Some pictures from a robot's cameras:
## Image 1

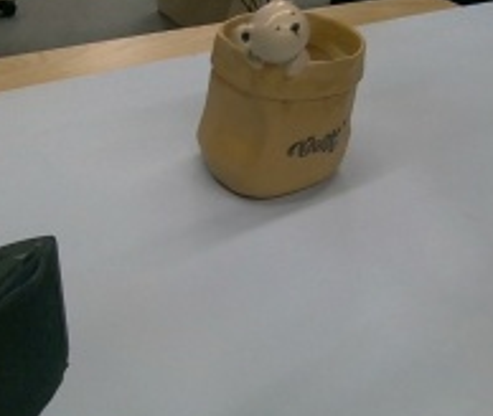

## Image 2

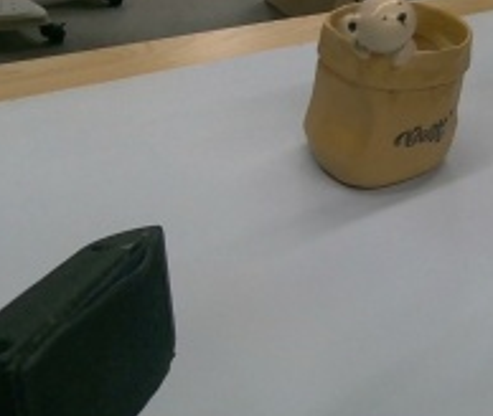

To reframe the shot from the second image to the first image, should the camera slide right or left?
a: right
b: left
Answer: a
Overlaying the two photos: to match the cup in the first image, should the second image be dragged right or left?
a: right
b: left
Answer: b
